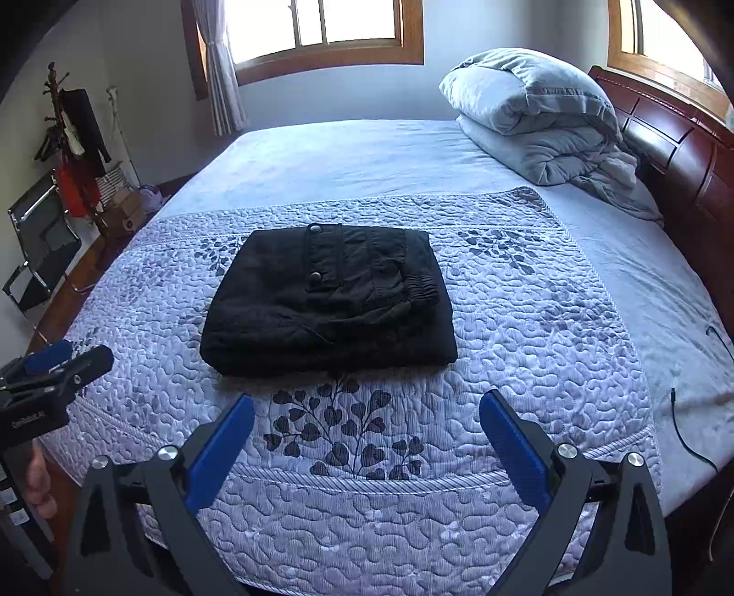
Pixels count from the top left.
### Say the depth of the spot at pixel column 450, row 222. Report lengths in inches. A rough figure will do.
23

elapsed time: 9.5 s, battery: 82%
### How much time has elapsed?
The elapsed time is 9.5 s.

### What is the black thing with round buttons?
A folded garment

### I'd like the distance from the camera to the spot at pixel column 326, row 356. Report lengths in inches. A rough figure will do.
13

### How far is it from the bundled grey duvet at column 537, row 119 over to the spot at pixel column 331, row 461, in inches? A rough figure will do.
43

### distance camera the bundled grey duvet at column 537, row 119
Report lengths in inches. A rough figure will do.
26

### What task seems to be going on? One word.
Folding

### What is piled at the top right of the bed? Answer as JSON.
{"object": "duvet"}

